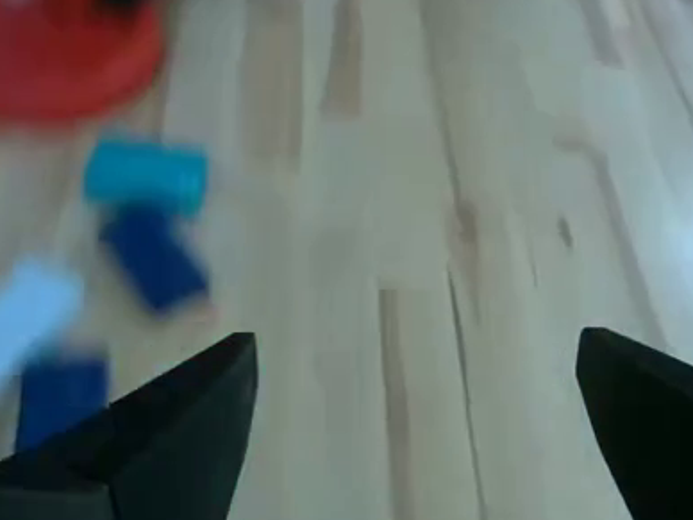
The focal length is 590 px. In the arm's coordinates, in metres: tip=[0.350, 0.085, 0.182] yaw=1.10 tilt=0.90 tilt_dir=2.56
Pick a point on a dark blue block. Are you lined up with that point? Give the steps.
Dark blue block: at (159, 267)
Where the gripper would land, going straight down: (343, 517)
Offset right in the picture ≈ -0.102 m
Offset up in the picture ≈ 0.113 m
Picture right, in the arm's axes = (cos(yaw), sin(yaw)) = (cos(1.10), sin(1.10)) = (0.454, 0.891)
Picture up, in the arm's axes = (-sin(yaw), cos(yaw)) = (-0.891, 0.454)
Move = offset right × picture right + offset up × picture up = -0.102 × (0.454, 0.891) + 0.113 × (-0.891, 0.454) = (-0.147, -0.040) m
Target = tip + move = (0.350, 0.085) + (-0.147, -0.040) = (0.203, 0.045) m
Distance to move = √((-0.147)² + (-0.040)²) = 0.152 m
Lined up (within 0.02 m)? 0.152 ≥ 0.02, so no
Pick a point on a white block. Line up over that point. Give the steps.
White block: at (20, 318)
Where the gripper would land, going straight down: (343, 517)
Offset right in the picture ≈ -0.160 m
Offset up in the picture ≈ 0.079 m
Picture right, in the arm's axes = (cos(yaw), sin(yaw)) = (cos(1.10), sin(1.10)) = (0.454, 0.891)
Picture up, in the arm's axes = (-sin(yaw), cos(yaw)) = (-0.891, 0.454)
Move = offset right × picture right + offset up × picture up = -0.160 × (0.454, 0.891) + 0.079 × (-0.891, 0.454) = (-0.143, -0.107) m
Target = tip + move = (0.350, 0.085) + (-0.143, -0.107) = (0.207, -0.022) m
Distance to move = √((-0.143)² + (-0.107)²) = 0.179 m
Lined up before the move (within 0.02 m)? 0.179 ≥ 0.02, so no
